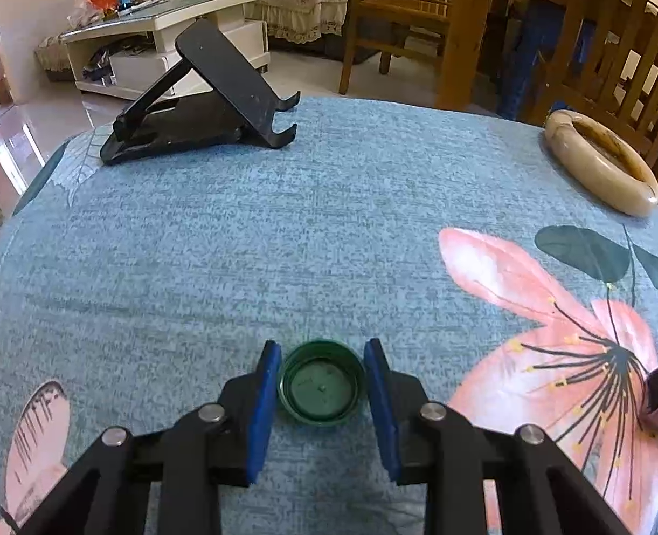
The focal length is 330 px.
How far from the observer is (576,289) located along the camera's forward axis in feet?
0.502

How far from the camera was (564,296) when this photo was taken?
0.150 m

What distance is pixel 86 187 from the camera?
0.183 meters

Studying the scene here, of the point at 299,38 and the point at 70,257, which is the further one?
the point at 299,38

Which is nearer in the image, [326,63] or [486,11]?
[486,11]

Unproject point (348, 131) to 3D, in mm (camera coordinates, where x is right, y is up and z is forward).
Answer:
(14, 94, 218)

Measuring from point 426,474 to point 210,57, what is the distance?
220 mm

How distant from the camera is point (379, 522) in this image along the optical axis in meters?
0.092

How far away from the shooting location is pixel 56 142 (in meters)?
1.118

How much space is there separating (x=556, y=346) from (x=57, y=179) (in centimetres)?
35.3

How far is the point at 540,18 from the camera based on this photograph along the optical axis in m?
0.821

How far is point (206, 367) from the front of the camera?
124 mm

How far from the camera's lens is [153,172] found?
18.8cm

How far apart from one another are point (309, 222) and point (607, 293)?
189mm

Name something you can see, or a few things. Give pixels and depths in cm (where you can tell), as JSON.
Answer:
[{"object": "round beige stone-like ashtray", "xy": [604, 160]}, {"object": "black folding phone stand", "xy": [210, 101]}, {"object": "green plastic bottle cap", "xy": [321, 384], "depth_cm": 12.0}, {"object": "white low table", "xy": [161, 32], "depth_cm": 87.0}]

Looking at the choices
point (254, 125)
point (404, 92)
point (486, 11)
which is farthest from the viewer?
point (404, 92)

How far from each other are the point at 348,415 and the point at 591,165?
0.261 meters

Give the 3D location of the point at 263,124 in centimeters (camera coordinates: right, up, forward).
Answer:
(-4.2, 9.2, 19.8)
